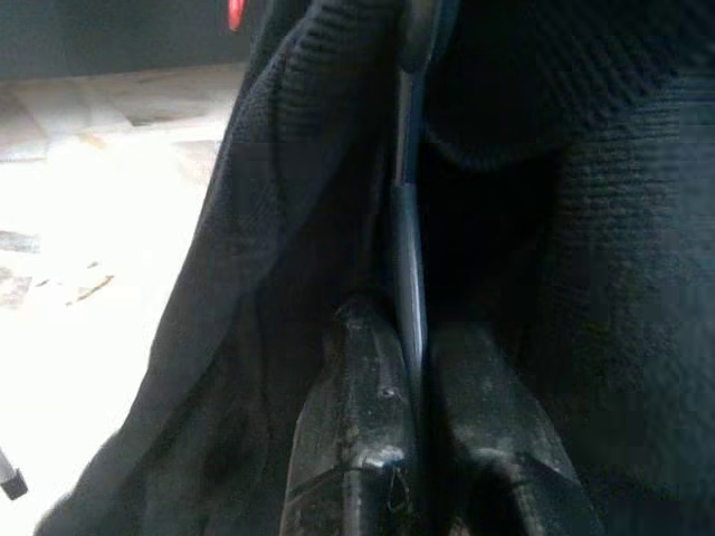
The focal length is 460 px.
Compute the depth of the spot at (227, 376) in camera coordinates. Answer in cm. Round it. 11 cm, roughly.
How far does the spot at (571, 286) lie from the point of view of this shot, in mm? Looks like 69 mm.
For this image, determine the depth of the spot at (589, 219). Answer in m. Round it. Approximately 0.06 m.
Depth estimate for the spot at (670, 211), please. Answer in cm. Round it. The camera is 7 cm from the spot at (670, 211).
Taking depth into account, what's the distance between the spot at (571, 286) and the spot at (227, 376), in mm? Approximately 77 mm.
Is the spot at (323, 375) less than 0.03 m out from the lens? No.
